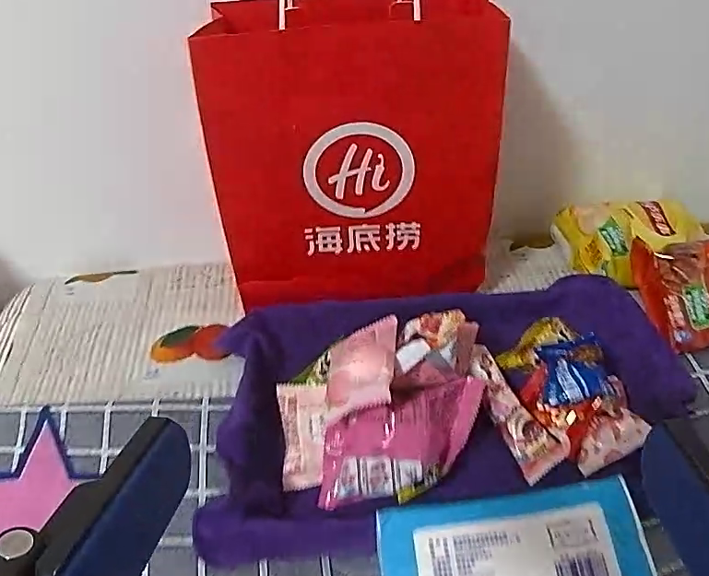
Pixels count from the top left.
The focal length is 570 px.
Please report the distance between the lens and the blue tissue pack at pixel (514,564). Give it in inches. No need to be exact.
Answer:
11 inches
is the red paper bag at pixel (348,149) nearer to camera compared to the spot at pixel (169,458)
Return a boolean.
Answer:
false
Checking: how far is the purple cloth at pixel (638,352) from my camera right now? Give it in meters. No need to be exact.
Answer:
0.43 meters
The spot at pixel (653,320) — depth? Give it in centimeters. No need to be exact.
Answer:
45 centimeters
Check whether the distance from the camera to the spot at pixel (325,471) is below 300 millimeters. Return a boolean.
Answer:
false
